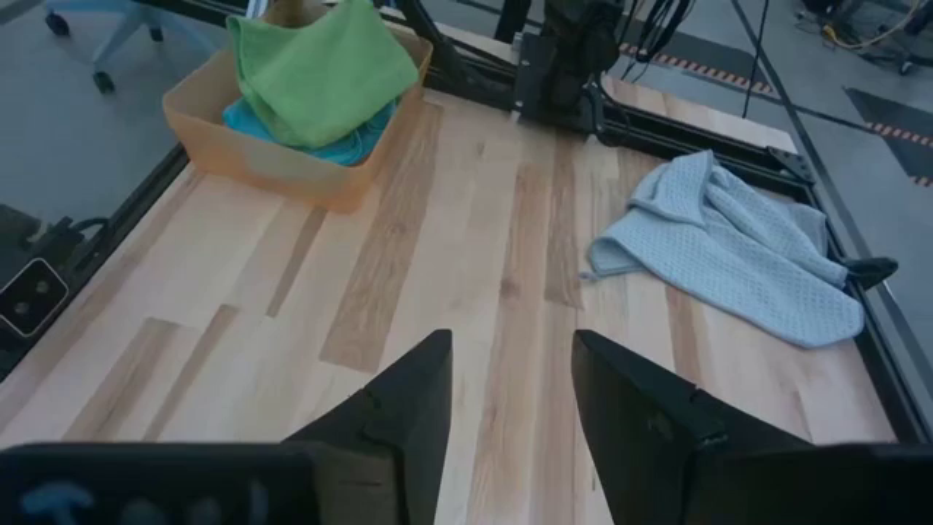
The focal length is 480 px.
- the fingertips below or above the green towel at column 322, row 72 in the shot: below
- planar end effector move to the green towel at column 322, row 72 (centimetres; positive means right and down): (-14.8, -7.1)
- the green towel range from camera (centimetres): 44.1
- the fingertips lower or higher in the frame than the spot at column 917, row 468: higher
